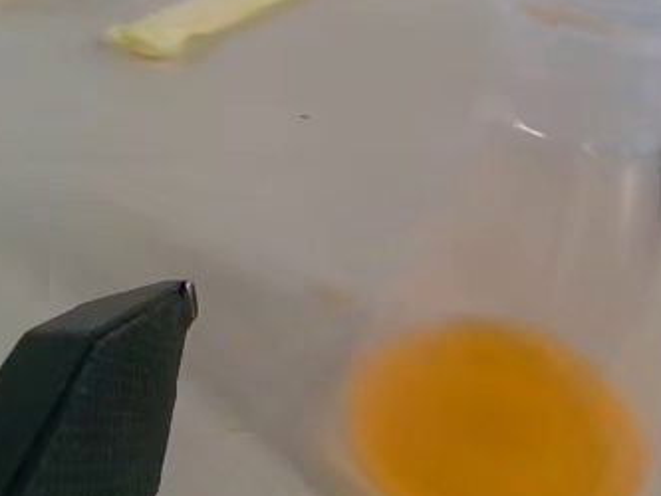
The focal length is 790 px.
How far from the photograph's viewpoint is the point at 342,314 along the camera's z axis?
12.45 inches

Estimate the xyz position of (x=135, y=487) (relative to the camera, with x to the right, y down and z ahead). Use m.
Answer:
(-0.020, 0.025, 0.083)

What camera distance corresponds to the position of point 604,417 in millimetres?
267

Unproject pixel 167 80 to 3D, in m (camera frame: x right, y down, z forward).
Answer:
(-0.100, -0.104, 0.504)

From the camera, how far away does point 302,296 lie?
1.065ft

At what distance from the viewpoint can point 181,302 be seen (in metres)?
0.102

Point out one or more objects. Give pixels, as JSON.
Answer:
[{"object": "tall clear container", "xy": [598, 94]}]

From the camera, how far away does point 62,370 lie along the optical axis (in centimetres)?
7.3

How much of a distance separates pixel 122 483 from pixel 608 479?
20.8 centimetres

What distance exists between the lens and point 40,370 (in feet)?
0.240

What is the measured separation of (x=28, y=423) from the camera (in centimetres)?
6.6

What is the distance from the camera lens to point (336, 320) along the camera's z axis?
12.30 inches
